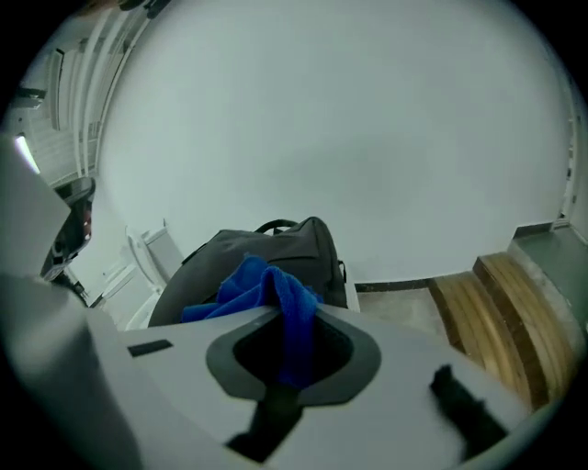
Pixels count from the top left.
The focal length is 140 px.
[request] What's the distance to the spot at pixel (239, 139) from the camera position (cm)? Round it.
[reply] 55cm
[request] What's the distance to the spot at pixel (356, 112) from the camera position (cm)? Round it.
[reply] 39cm
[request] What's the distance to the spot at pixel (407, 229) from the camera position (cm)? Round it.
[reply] 55cm
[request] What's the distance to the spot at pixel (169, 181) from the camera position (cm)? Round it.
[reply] 80cm
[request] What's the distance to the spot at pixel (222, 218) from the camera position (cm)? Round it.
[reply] 84cm
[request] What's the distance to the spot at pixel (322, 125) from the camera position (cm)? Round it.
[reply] 45cm
